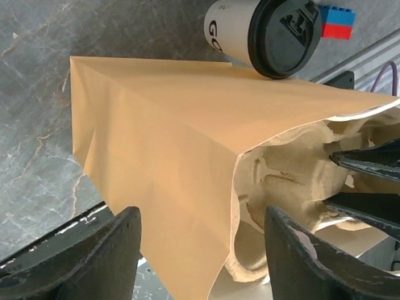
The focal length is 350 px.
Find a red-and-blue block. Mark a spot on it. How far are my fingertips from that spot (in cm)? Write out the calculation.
Where the fingertips would meet: pixel (200, 211), depth ~ 14.9 cm
Red-and-blue block: pixel (337, 22), depth ~ 50.8 cm
Forward = object depth - fingertip depth = 50.8 - 14.9 = 35.9 cm
Right of the fingertips ~ 19.6 cm
Down from the fingertips ~ -23.3 cm
Total distance = sqrt(forward**2 + right**2 + down**2) = sqrt(35.9**2 + 19.6**2 + (-23.3)**2) = 47.1 cm
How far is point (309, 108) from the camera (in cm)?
21.1
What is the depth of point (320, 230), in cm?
27.5
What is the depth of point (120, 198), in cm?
25.7
